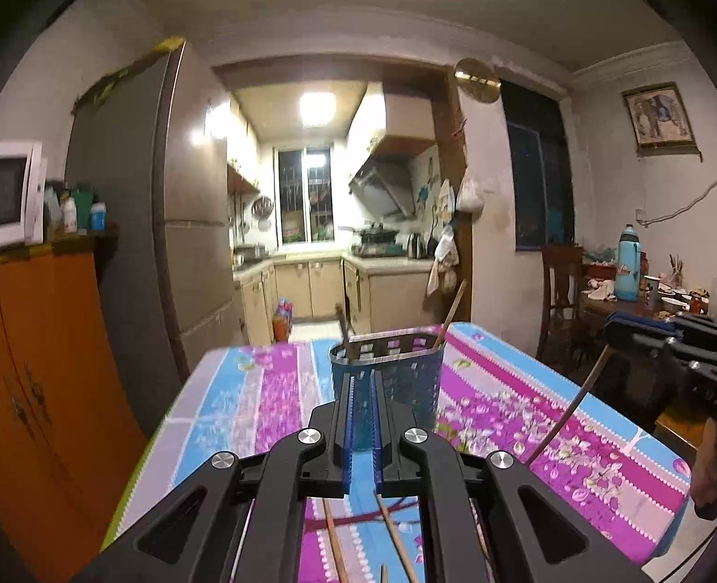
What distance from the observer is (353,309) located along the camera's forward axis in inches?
99.49

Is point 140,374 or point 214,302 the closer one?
point 140,374

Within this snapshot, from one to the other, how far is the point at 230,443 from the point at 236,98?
2631 millimetres

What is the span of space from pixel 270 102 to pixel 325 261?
185.1 cm

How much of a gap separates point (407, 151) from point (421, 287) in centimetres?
109.1

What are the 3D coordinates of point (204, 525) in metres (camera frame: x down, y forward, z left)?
(0.050, 0.038, 0.034)

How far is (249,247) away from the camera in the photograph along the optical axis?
2.87m

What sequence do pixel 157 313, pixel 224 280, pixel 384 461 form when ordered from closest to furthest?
1. pixel 384 461
2. pixel 157 313
3. pixel 224 280

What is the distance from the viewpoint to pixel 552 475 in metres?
0.23

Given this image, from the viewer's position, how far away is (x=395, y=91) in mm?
1576

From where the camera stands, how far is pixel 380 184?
244.8 centimetres

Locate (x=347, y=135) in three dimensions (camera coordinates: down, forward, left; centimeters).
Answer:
(-193.9, 313.1, 13.2)

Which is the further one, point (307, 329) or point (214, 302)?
point (307, 329)

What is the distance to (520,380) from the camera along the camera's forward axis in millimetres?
473

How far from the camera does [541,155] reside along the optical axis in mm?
1644

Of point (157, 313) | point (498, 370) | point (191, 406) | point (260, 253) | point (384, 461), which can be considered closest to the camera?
point (384, 461)

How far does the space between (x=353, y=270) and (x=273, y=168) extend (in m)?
2.05

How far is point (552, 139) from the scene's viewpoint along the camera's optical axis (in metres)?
1.65

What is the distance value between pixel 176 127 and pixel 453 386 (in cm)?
107.7

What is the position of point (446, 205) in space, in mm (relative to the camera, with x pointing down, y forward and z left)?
(-525, 1608, -532)

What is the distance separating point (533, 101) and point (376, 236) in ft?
6.08

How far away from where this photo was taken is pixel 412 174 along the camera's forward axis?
7.443ft

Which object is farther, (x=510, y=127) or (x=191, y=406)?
(x=510, y=127)
